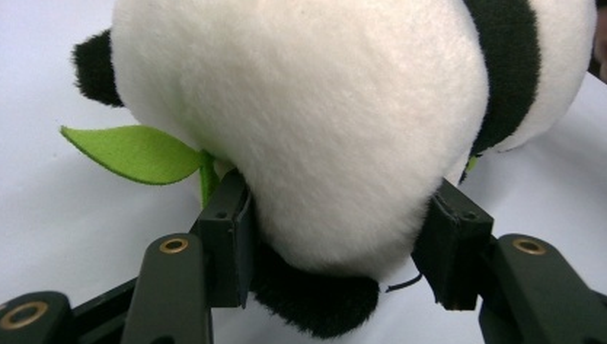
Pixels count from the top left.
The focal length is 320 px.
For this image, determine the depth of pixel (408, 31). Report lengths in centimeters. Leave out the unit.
6.9

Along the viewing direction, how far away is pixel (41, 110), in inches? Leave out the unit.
5.9

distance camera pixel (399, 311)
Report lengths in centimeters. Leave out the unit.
14.5

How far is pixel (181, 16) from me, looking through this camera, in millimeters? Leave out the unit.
74

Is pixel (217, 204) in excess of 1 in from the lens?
Yes.

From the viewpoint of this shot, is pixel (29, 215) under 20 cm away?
Yes.

